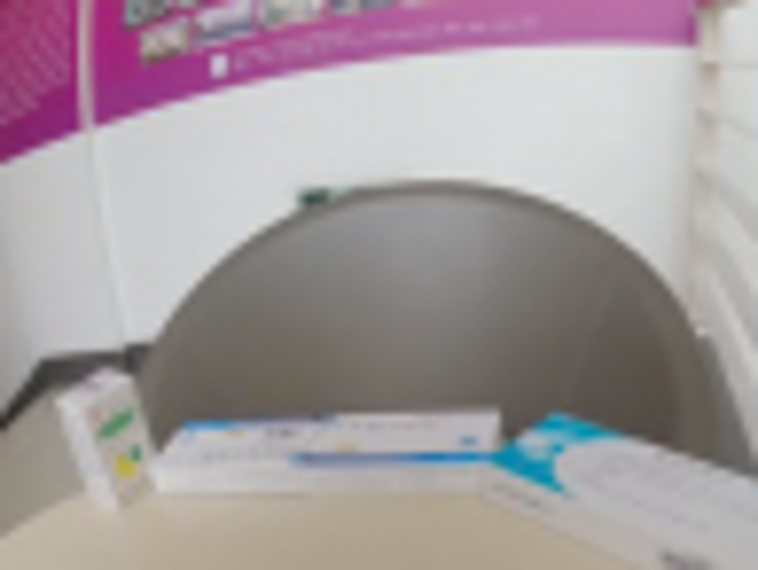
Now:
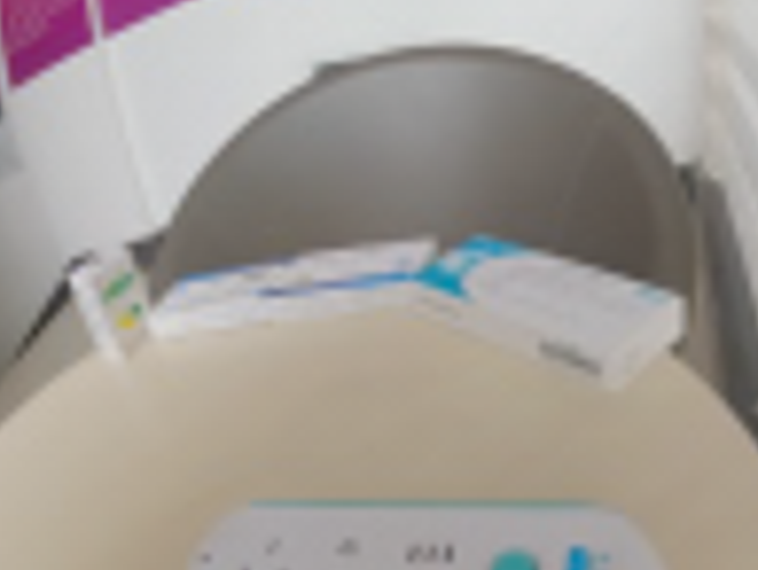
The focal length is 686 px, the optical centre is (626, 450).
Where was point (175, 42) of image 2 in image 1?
[163, 146]
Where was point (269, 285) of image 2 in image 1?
[302, 448]
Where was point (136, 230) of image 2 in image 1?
[108, 340]
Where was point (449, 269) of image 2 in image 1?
[532, 454]
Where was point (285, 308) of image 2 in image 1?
[322, 479]
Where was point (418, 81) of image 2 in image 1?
[426, 220]
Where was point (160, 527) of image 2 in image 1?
out of view
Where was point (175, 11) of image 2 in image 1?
[166, 112]
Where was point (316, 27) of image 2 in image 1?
[305, 149]
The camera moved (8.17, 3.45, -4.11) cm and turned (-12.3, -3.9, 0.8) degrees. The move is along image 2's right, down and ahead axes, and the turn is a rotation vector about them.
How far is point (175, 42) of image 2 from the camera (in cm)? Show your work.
Match in image 1: (163, 146)
Lens distortion: too large to triangulate
Estimated depth ~ 173.7 cm
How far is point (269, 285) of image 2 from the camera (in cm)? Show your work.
Match in image 1: (302, 448)
Lens distortion: too large to triangulate
Estimated depth ~ 42.1 cm
